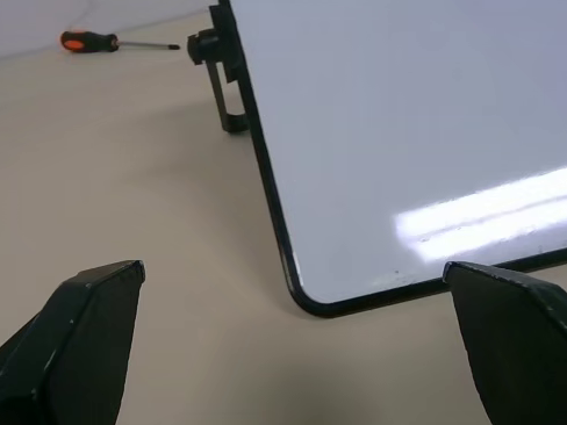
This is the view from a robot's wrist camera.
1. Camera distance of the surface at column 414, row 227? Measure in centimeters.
The depth is 17.7 cm.
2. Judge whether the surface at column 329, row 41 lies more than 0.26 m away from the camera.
No
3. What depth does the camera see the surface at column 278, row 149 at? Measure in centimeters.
I'd estimate 18.8 cm.
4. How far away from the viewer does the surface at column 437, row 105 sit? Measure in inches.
7.5 in, roughly.
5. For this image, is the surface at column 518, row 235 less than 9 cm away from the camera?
No
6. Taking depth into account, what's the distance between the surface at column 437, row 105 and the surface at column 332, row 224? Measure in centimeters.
Straight line: 6.7 cm.
